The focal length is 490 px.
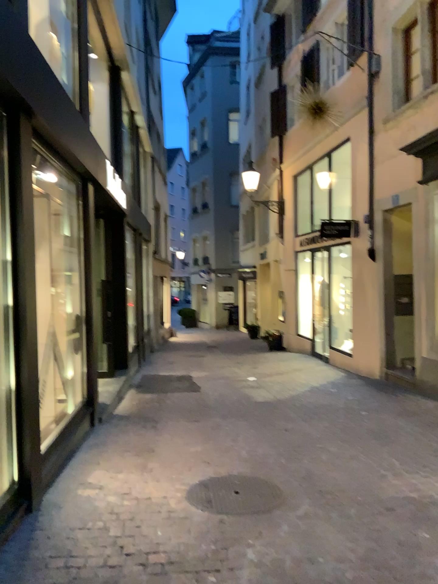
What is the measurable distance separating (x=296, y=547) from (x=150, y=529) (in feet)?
2.77

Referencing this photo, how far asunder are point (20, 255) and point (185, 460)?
217 cm

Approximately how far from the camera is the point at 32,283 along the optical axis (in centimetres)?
306

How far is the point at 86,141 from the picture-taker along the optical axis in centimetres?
396

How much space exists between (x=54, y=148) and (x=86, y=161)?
0.31 metres

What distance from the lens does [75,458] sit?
3.99 m

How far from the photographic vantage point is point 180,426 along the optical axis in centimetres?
491

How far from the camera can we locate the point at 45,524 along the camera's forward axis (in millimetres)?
2854

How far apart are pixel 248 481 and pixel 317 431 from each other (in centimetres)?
143

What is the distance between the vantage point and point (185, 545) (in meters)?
2.64

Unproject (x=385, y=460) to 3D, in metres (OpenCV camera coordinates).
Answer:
(1.37, 1.43, 3.97)

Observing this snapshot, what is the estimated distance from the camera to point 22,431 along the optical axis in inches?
118

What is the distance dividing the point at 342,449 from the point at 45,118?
355 cm

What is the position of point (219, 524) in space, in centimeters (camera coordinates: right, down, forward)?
(1, 141, 286)

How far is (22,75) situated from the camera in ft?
8.82

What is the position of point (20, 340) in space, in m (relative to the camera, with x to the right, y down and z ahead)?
(-1.22, 0.34, 3.00)

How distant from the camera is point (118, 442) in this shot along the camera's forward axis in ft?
14.5
